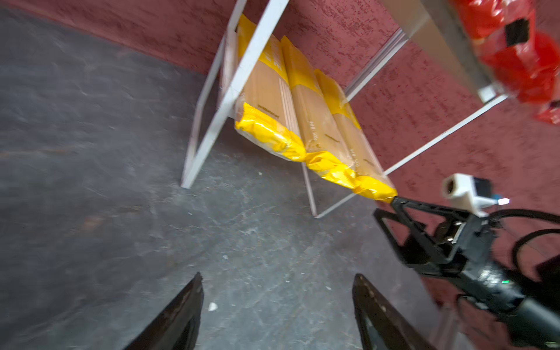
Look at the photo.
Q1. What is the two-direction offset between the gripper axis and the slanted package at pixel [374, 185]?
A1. 5.0 inches right / 1.7 inches down

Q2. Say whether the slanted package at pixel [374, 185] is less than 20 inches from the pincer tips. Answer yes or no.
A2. yes

